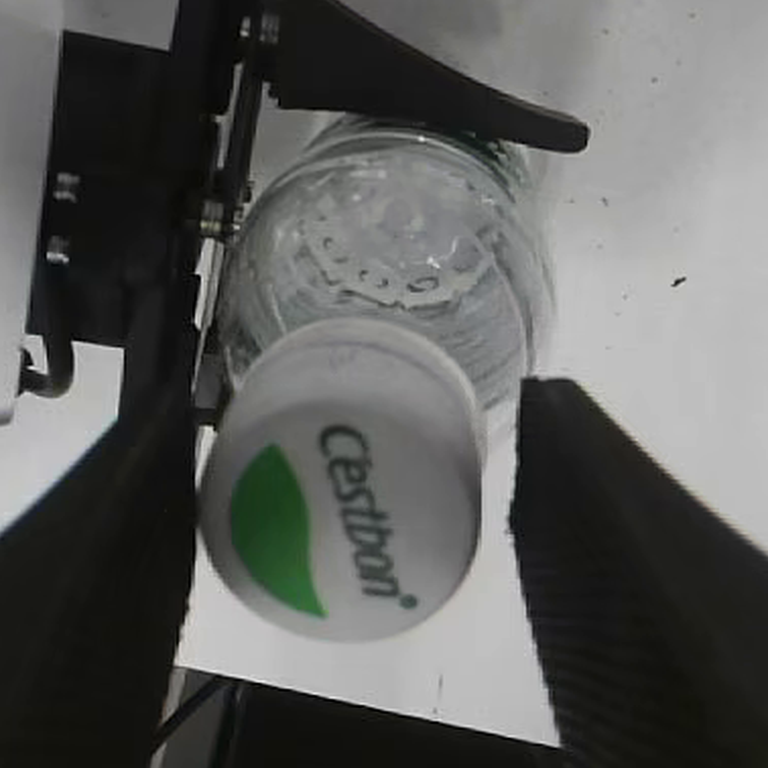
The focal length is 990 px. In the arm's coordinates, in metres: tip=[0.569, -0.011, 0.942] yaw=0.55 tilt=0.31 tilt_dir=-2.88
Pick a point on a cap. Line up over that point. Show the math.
Cap: pixel (344, 498)
Going straight down, the gripper lands at: (357, 456)
Gap right in the image ≈ 0.002 m
Gap up in the image ≈ 0.003 m
Image right, in the arm's axes = (cos(yaw), sin(yaw)) = (cos(0.55), sin(0.55)) = (0.853, 0.523)
Image up, in the arm's axes = (-sin(yaw), cos(yaw)) = (-0.523, 0.853)
Move = gap right × image right + gap up × image up = 0.002 × (0.853, 0.523) + 0.003 × (-0.523, 0.853) = (0.000, 0.004) m
New position = tip + move = (0.569, -0.011) + (0.000, 0.004) = (0.569, -0.007) m
Length of the move = √(0.000² + 0.004²) = 0.004 m
Lined up to begin with (within 0.02 m)? 0.004 < 0.02, so yes
